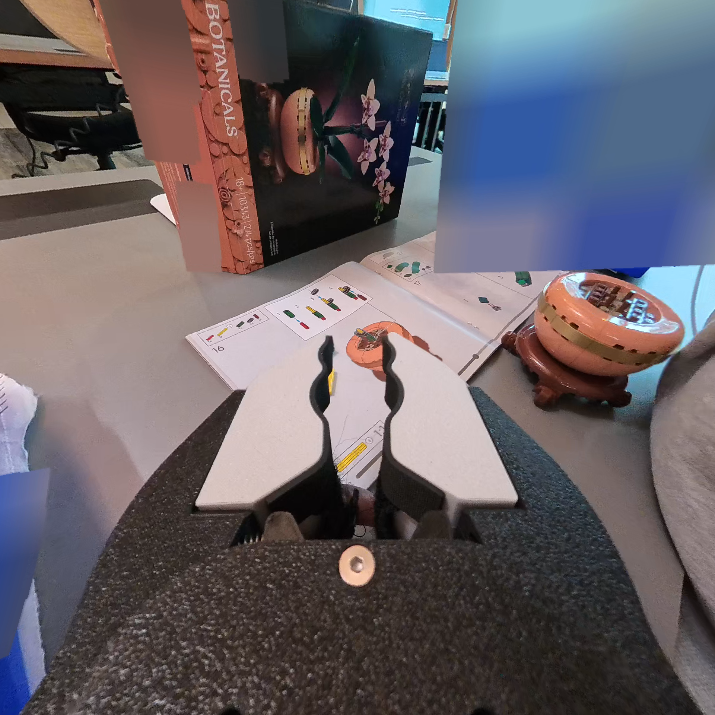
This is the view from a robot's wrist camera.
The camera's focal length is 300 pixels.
Query: I'm wondering how far the spot at pixel (x=372, y=267) is from the spot at pixel (x=701, y=433). Give it in centimeters.
Result: 27.9 cm
Query: I'm wondering how far the spot at pixel (x=438, y=325) is from the spot at pixel (x=569, y=506). Give it in centimeters.
Result: 22.1 cm
Query: I'm wondering how far the spot at pixel (x=624, y=356) is from the spot at pixel (x=10, y=711). Give it in centimeters.
Result: 30.6 cm
Query: Could you estimate how far the spot at pixel (x=569, y=506) is from the camera, in centimeters?
Result: 6.2 cm
